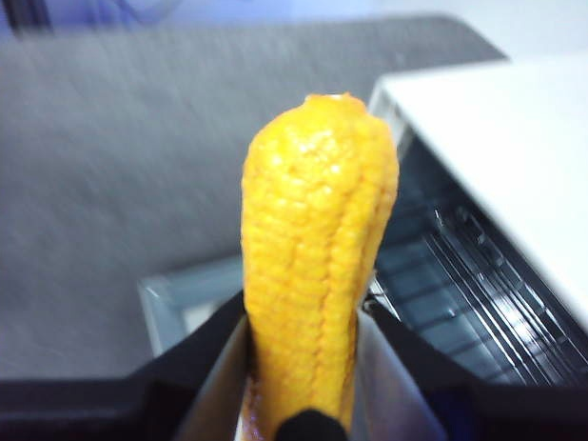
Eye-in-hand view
### How far does the camera sit from the point at x=129, y=44 (cm)? Roughly is fine. Tell me briefly.
59 centimetres.

### Need depth of the point at x=548, y=218 from the camera. In cm, please. Roughly is fine. Tell me briefly.
That's 20 centimetres.

### Tell me the distance from the camera to the point at x=233, y=410. In cm, please. Roughly is fine. Tell me briefly.
The point at x=233, y=410 sits about 11 centimetres away.

